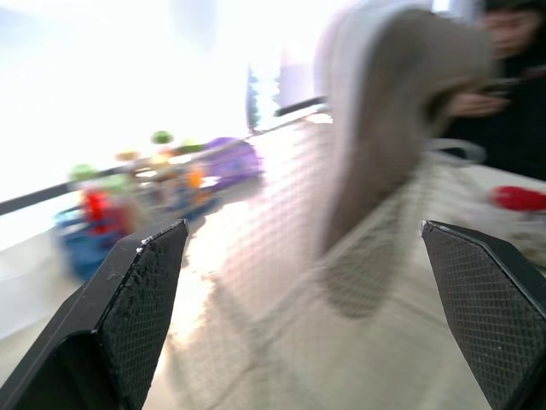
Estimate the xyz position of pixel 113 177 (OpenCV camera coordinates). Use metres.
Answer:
(-0.201, -0.033, 0.419)

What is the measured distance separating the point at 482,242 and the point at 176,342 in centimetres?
32.4

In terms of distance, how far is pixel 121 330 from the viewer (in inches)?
2.42

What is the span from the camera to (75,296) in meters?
0.06

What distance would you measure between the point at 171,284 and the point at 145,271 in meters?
0.01

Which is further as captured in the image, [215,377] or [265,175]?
[265,175]

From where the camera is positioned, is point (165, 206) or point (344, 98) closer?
point (344, 98)

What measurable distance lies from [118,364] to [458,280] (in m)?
0.08

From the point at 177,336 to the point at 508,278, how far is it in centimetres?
33.4

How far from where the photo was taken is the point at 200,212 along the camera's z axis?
0.51 m

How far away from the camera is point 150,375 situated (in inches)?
2.83

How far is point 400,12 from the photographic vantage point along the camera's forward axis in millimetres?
213

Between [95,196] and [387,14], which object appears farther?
[95,196]

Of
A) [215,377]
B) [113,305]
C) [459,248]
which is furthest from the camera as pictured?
[215,377]

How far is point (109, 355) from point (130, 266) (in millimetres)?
17

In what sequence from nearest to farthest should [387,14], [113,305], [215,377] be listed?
[113,305] → [387,14] → [215,377]

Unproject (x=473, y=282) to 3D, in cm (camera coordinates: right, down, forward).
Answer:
(4.7, 1.8, 7.8)

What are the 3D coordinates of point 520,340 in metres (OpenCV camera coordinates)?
(0.046, 0.026, 0.063)

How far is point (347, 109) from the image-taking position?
0.794 feet

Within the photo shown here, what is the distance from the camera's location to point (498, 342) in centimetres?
6.9

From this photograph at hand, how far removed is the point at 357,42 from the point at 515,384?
0.721 ft

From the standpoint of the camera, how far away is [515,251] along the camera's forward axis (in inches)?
2.90

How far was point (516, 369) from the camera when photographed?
0.06 metres
